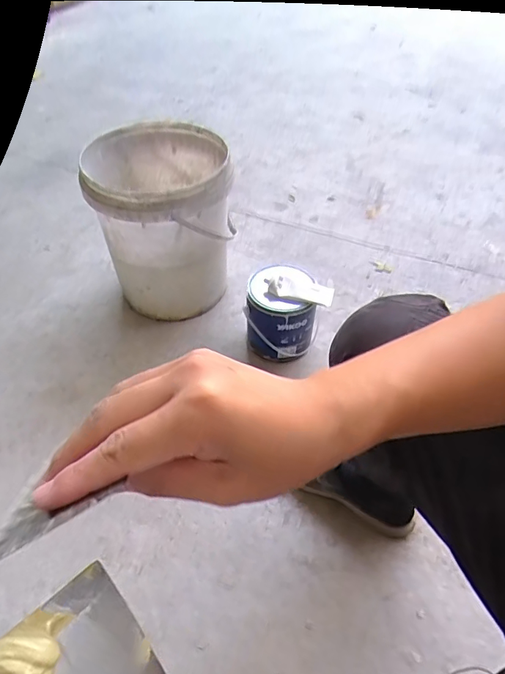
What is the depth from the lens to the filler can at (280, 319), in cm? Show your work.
Edge pixels: (280, 265), (280, 362)
Real size across the view ≈ 20.5 cm
Size in the image = 362 − 265 = 97 px
Focal length ≈ 460 px
Depth = focal length × real size / size in the image = 460 × 20.5 / 97 = 97.2 cm
